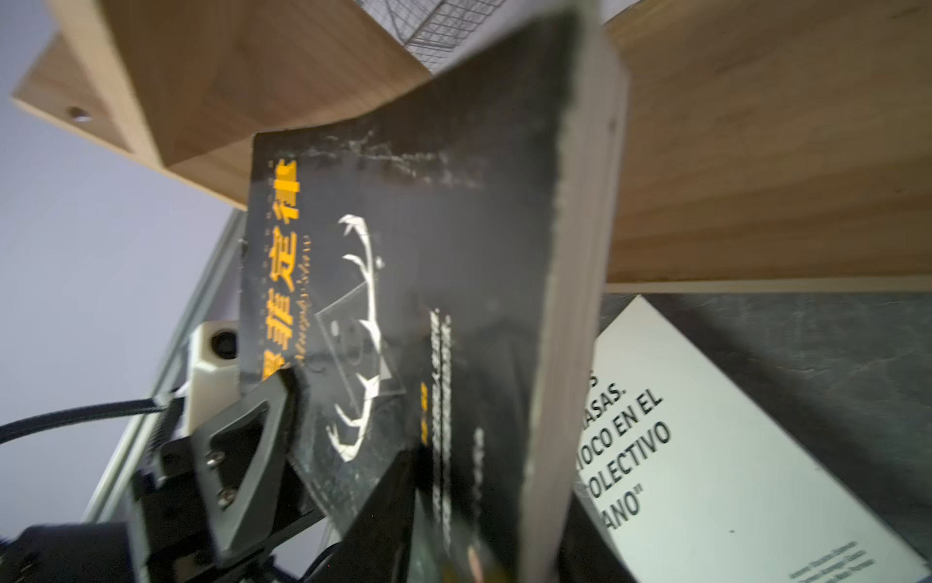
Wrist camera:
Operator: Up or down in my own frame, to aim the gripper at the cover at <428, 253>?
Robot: up
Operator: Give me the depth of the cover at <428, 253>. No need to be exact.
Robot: 8 centimeters
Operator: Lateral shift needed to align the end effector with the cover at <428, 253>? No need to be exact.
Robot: 1 centimeter to the left
